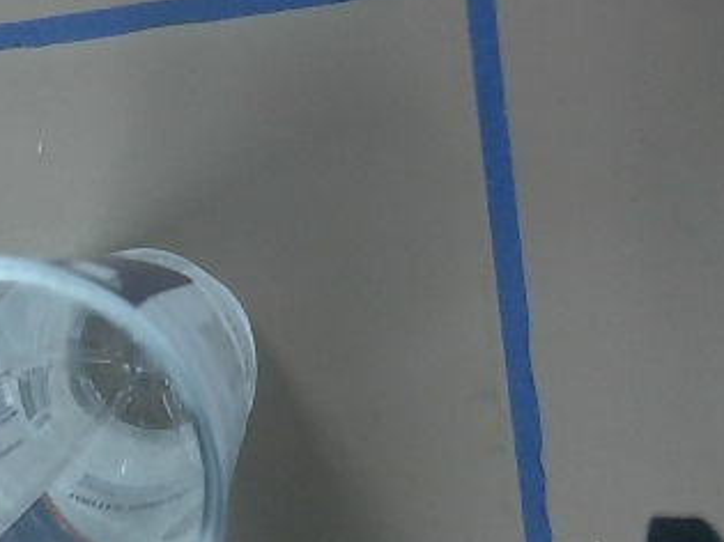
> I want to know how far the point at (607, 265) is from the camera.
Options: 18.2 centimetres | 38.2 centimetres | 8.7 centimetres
38.2 centimetres
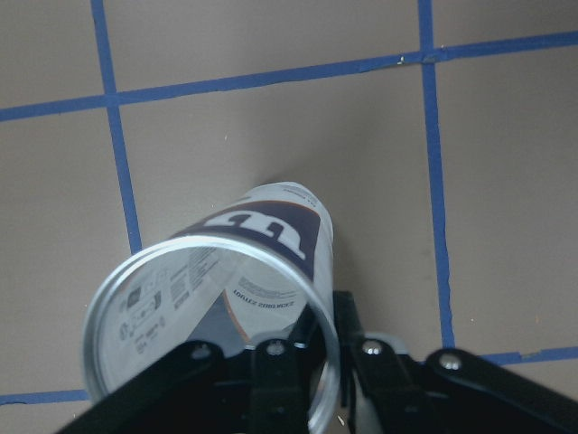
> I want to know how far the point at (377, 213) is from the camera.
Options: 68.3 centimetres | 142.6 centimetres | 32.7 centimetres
32.7 centimetres
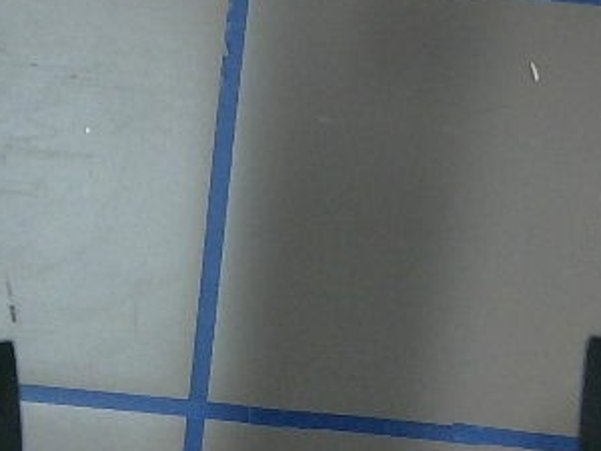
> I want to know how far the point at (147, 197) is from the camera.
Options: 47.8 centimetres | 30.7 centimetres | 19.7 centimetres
47.8 centimetres
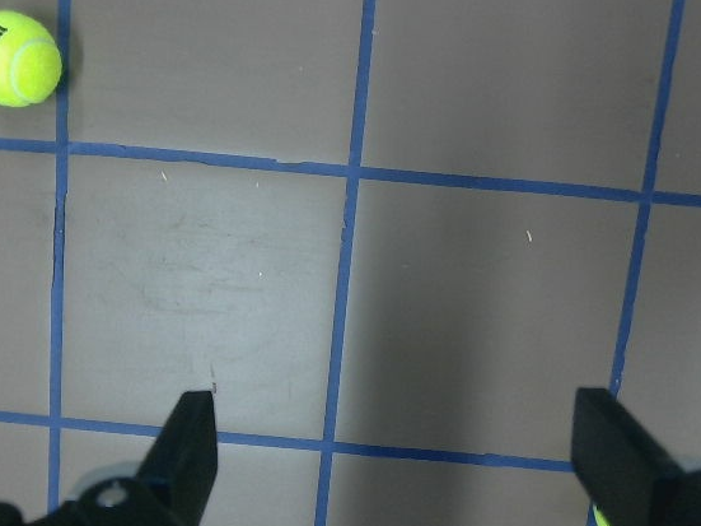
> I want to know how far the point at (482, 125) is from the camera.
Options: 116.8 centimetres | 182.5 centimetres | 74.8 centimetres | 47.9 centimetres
47.9 centimetres
